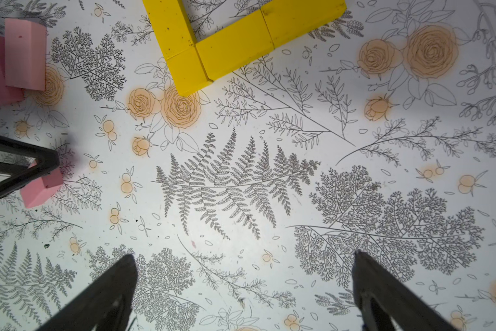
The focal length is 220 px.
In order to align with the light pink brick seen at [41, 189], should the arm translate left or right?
left
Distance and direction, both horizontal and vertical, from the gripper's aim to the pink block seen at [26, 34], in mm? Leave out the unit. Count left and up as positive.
[+210, +79]
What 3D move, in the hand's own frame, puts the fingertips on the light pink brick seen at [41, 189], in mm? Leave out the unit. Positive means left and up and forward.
[+203, -50, +112]
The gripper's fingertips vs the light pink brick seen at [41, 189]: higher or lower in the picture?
lower
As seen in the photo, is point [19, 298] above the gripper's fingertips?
no
